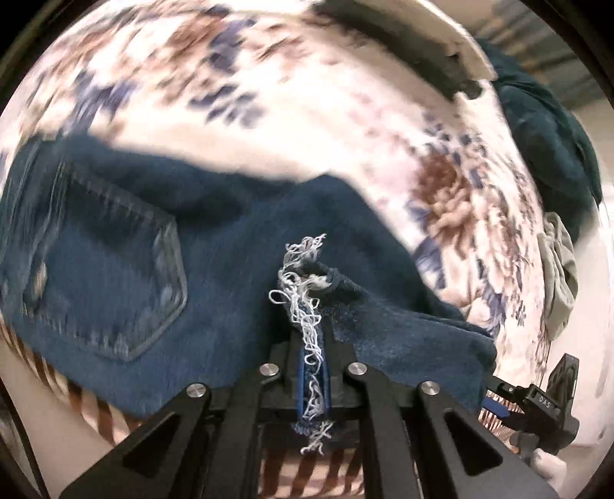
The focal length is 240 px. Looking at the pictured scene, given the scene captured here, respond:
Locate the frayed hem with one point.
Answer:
(302, 280)

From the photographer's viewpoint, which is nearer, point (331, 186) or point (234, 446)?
point (234, 446)

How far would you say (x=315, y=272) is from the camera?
0.13 meters

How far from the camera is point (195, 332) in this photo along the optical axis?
11.8 centimetres

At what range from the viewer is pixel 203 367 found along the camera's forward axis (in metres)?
0.11

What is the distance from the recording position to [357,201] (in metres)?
0.17

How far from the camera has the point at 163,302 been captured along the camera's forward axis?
11.5 cm

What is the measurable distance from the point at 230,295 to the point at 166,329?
0.05m

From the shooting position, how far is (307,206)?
0.497 feet

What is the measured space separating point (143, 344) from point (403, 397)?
0.448 feet

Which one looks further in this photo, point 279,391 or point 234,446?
point 279,391

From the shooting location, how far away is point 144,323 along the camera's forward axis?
108 millimetres

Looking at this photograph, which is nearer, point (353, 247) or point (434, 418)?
point (434, 418)

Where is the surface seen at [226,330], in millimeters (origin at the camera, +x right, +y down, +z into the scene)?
(-48, 39, 121)

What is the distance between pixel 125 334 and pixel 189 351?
4.3 cm

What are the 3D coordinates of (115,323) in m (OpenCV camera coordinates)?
(-0.115, 0.036, 0.097)

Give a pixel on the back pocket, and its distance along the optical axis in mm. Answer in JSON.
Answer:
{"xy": [111, 269], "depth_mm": 100}

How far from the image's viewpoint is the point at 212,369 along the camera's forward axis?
0.372 feet

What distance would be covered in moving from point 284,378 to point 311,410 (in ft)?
0.06
